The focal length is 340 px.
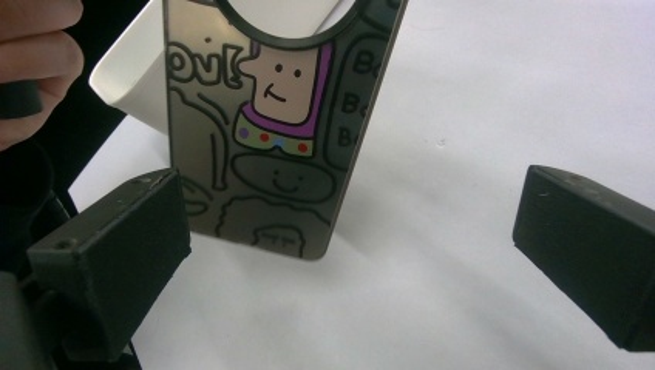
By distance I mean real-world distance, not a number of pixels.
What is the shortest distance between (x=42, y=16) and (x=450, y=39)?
228 mm

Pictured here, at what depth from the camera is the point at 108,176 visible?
1.286ft

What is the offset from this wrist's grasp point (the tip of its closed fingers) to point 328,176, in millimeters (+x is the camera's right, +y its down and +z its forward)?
(-8, -10, 29)

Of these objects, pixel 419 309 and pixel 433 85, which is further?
pixel 433 85

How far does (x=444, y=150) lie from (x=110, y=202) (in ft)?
0.579

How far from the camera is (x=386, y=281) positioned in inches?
7.20

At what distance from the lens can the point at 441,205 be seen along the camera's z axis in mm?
187

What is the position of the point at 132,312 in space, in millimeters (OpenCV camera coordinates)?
(-39, 25, 66)

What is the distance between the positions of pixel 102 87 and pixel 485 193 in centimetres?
29.0

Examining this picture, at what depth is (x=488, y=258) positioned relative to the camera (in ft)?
0.536

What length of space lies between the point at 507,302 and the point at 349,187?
0.111 meters

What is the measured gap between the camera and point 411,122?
22.1 centimetres

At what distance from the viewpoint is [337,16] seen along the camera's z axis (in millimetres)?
314

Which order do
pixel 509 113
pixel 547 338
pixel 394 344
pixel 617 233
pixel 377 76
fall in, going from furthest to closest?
pixel 509 113, pixel 394 344, pixel 547 338, pixel 377 76, pixel 617 233

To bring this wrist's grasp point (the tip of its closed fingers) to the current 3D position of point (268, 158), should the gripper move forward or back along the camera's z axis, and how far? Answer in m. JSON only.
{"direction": "forward", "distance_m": 0.027}

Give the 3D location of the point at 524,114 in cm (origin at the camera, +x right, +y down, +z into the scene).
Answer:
(11.0, -3.9, 18.6)

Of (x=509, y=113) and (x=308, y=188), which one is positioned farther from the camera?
(x=509, y=113)

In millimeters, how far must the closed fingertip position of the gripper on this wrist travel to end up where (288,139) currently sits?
40

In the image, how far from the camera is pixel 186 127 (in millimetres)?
135

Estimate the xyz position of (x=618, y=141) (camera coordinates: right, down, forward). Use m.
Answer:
(0.138, -0.021, 0.158)

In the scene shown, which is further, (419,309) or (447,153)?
(447,153)

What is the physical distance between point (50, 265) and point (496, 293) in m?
0.164

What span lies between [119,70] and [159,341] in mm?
230

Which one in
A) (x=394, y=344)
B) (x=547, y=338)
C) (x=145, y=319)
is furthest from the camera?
(x=145, y=319)

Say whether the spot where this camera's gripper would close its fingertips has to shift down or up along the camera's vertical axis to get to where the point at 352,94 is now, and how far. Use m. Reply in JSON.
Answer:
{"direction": "up", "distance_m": 0.039}

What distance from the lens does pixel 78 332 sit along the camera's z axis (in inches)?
2.32

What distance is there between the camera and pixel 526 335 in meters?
0.143
